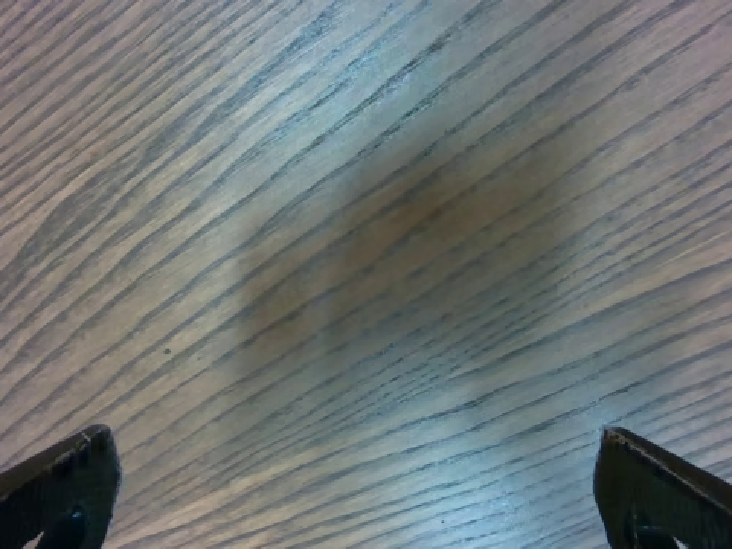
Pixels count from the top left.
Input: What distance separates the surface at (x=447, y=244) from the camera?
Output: 15.8 cm
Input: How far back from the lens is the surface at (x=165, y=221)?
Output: 16.5 cm
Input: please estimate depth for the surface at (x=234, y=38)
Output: 14.9 cm
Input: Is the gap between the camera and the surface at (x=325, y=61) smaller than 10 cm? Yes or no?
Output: no
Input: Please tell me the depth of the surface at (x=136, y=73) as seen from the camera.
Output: 15.4 cm
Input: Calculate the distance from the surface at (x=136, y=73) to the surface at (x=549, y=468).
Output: 19.1 cm
